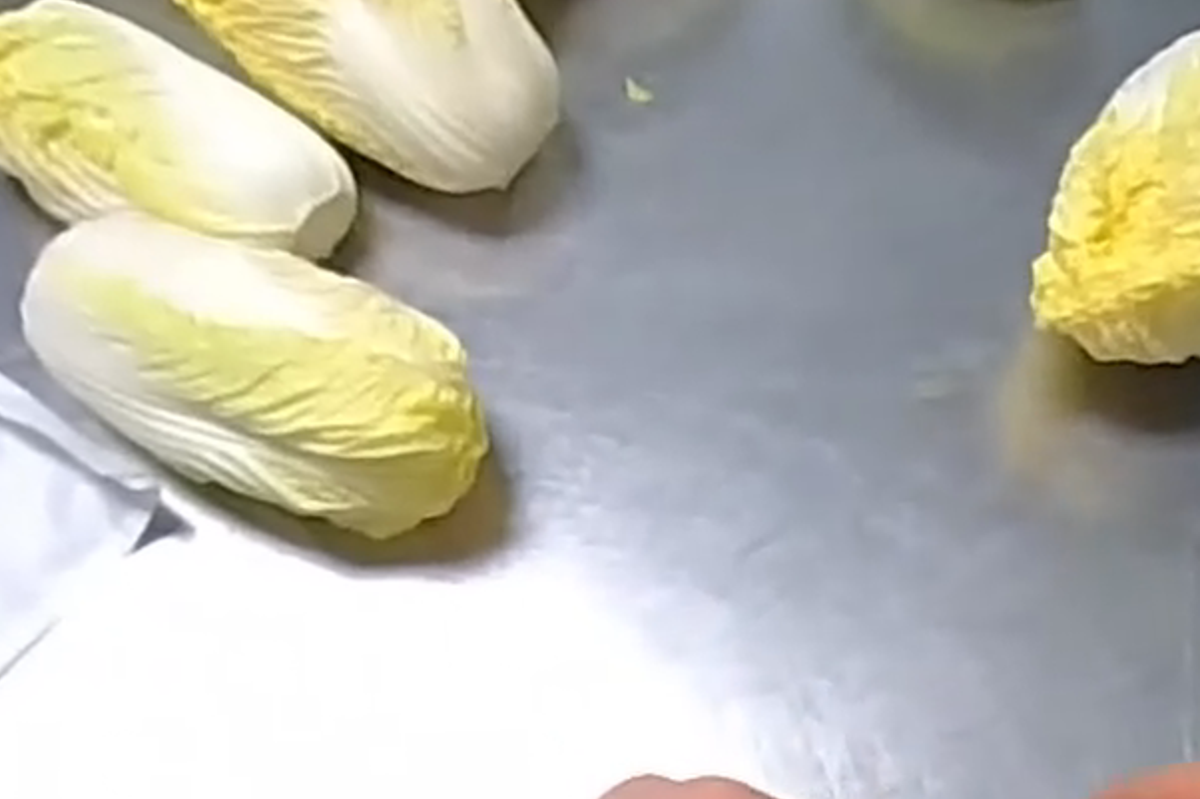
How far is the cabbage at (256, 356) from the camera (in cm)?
56.0
